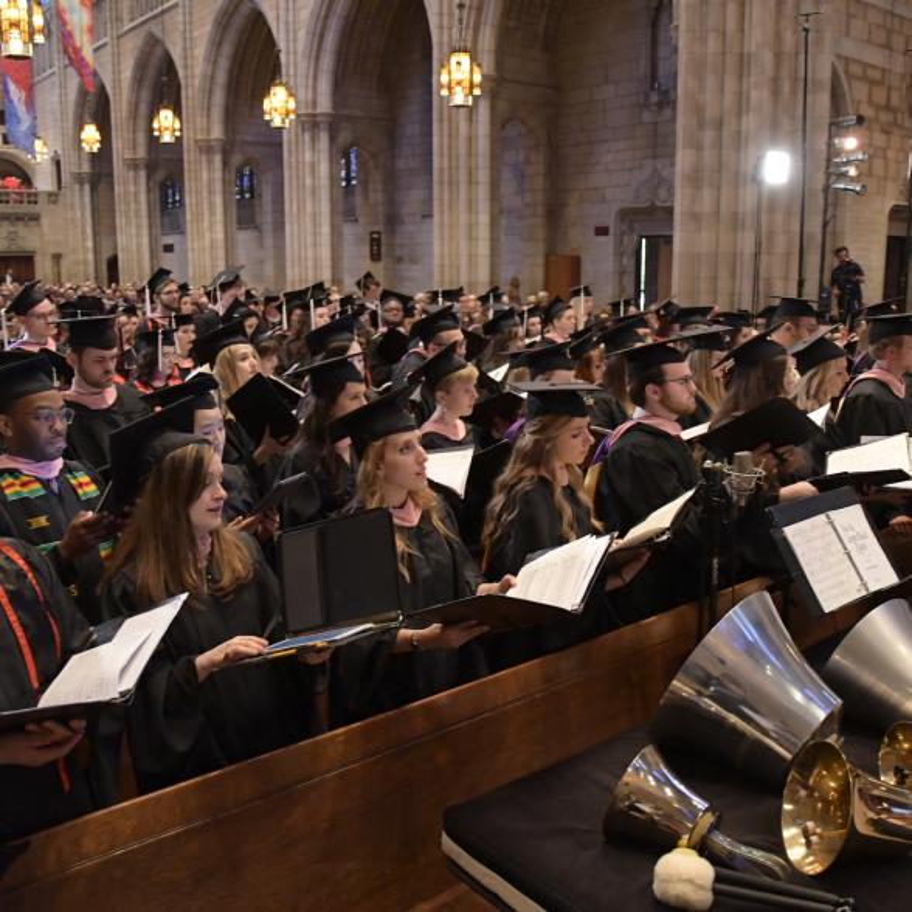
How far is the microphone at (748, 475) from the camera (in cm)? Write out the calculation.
Opposite edges: (744, 450), (744, 506)
True size parallel to the image plane: about 16.4 cm
Size in the image = 506 - 450 = 56 px
Focal length: about 970 px
Depth = focal length * true size / size in the image = 970 * 16.4 / 56 = 284.1 cm
